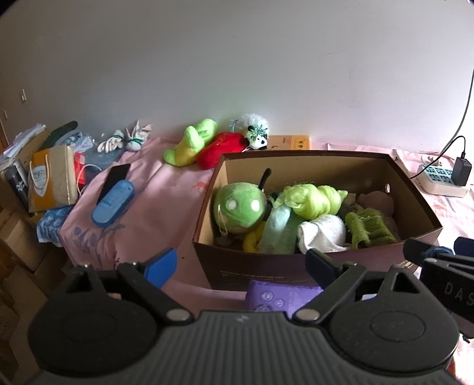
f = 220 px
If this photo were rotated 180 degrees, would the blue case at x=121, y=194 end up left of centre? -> no
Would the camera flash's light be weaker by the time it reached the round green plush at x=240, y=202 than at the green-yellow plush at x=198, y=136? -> no
